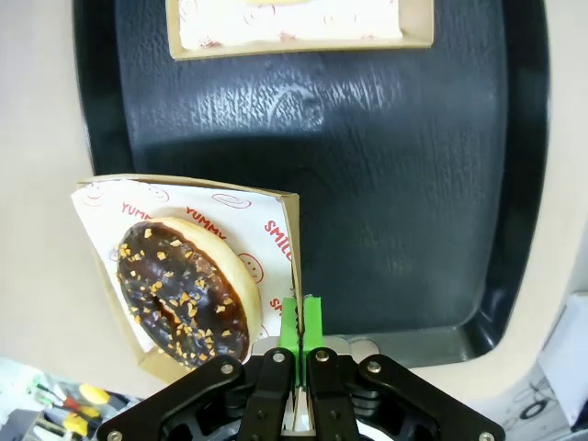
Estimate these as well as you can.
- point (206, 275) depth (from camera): 13.7 cm
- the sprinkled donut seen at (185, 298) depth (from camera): 14.3 cm
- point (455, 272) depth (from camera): 22.4 cm
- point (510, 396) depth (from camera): 152.8 cm
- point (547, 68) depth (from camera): 13.8 cm
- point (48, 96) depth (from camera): 19.5 cm
